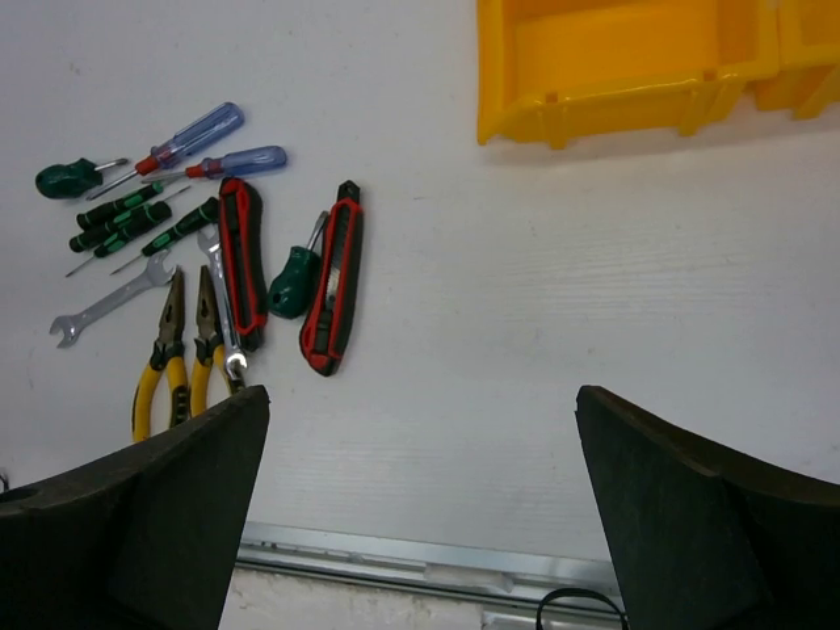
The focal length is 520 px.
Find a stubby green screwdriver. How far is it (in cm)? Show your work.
Position in the image: (292, 284)
Opposite edges: (280, 317), (325, 211)
Apparent size = √((325 − 280)² + (317 − 211)²) = 115 px
Real size ≈ 9.8 cm
Distance from the camera = focal length × real size ÷ apparent size = 520 × 9.8 ÷ 115 = 44.3 cm
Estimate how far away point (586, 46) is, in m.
0.380
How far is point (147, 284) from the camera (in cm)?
49.4
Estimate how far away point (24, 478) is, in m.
0.529
